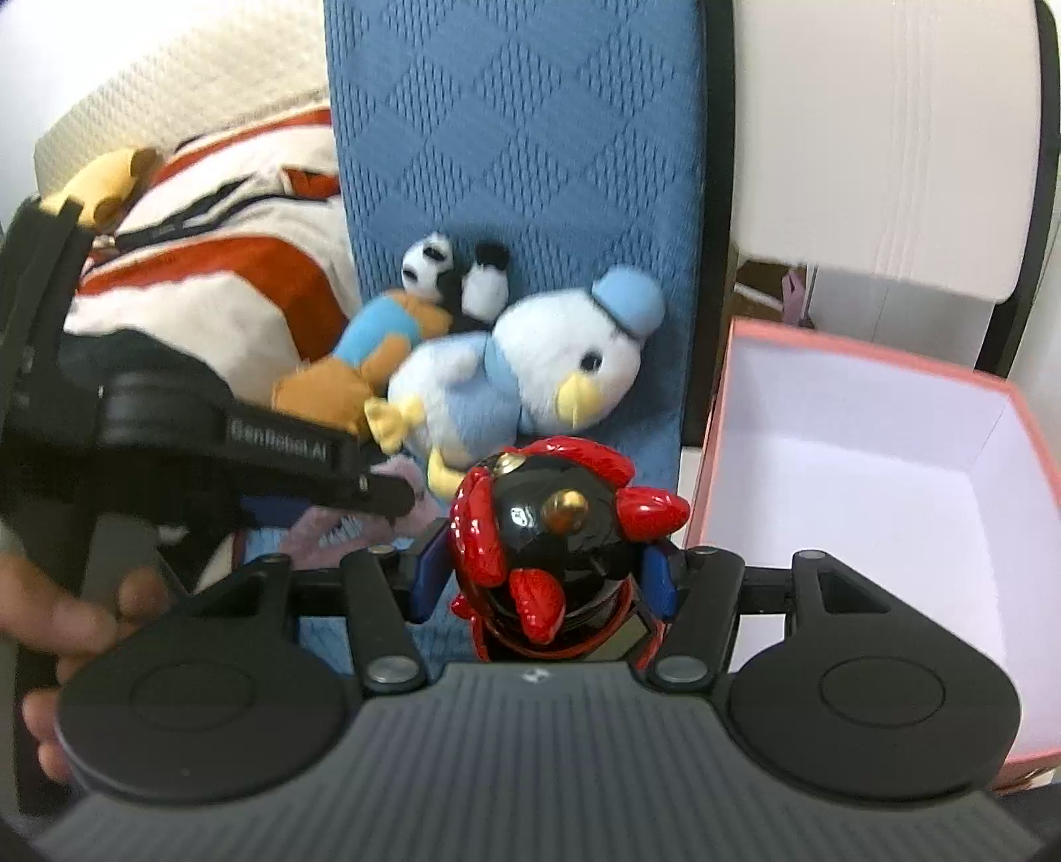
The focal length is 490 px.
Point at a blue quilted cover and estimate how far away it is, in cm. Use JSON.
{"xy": [543, 126], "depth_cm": 34.4}
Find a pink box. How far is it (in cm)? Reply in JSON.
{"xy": [904, 465], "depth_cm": 36.8}
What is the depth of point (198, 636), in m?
0.056
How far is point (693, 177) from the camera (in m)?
0.326
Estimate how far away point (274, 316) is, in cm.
44.1
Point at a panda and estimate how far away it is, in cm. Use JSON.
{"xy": [473, 294], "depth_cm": 43.2}
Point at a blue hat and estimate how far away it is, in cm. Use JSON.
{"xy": [631, 298], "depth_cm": 37.0}
